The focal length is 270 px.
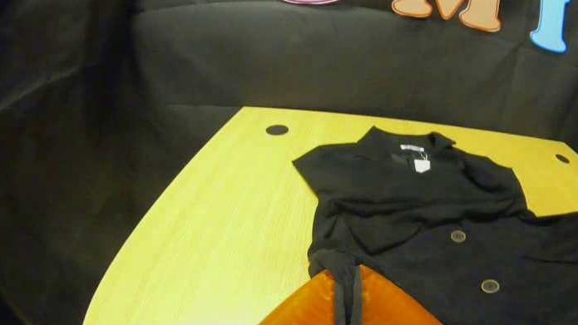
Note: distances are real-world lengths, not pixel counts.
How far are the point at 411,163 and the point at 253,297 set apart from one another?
37.5 cm

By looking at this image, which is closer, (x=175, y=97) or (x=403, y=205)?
(x=403, y=205)

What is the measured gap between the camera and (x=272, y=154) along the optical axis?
0.512 meters

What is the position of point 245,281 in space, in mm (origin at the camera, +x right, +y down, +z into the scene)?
(-54, 146, 260)

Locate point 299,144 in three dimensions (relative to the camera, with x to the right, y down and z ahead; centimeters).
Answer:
(2.2, -4.3, 54.9)

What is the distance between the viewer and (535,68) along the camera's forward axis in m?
0.455

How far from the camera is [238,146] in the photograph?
0.546 metres

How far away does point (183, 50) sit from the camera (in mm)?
665

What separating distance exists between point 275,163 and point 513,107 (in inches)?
27.80

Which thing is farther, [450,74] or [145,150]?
[145,150]

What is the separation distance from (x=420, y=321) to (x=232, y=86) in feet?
2.454

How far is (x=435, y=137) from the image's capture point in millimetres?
494

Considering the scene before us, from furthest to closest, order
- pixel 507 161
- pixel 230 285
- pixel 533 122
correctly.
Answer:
1. pixel 533 122
2. pixel 507 161
3. pixel 230 285

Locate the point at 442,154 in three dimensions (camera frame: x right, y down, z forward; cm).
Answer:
(29.6, -1.8, 44.9)

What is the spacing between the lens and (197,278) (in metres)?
0.262

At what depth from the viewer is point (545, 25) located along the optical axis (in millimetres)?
357

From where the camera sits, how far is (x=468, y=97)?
0.588 meters

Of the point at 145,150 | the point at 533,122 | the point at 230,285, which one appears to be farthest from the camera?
the point at 145,150

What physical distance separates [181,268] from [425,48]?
2.352 ft

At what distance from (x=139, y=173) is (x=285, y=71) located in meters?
0.610

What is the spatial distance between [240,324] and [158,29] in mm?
831

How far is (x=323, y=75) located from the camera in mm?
652

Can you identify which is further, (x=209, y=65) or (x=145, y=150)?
(x=145, y=150)
